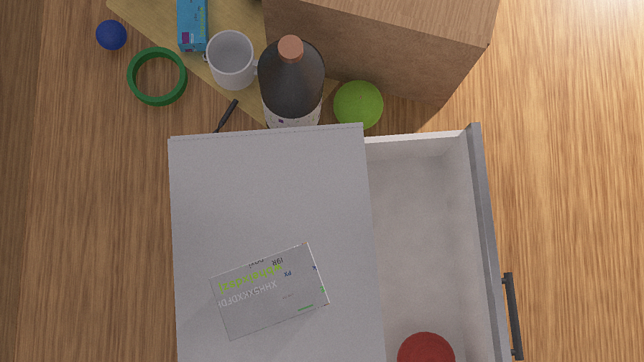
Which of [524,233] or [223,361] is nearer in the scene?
[223,361]

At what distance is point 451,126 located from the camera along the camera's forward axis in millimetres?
1098

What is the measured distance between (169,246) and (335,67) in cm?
38.3

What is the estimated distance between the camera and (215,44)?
1053 mm

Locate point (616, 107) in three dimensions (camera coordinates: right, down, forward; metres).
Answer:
(0.492, -0.123, 1.114)

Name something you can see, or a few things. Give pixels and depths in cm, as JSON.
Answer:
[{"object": "ball", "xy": [111, 34], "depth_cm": 105.7}, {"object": "mug", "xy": [231, 59], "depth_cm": 110.0}, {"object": "box", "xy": [269, 291], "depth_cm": 59.0}]

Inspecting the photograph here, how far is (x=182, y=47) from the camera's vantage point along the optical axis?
1082 mm

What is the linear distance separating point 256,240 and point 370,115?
35.5 cm

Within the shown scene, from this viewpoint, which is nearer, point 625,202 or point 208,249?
point 208,249

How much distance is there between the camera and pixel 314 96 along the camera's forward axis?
2.853 ft

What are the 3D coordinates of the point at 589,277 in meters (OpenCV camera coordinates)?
(0.425, 0.154, 1.061)

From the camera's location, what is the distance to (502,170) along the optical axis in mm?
1087

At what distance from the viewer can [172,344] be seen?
1019 millimetres

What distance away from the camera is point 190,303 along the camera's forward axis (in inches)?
29.15

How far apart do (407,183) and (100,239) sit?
48.8cm

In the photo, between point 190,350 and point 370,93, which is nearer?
point 190,350

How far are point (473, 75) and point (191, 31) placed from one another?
18.50 inches

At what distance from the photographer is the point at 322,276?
75.1 centimetres
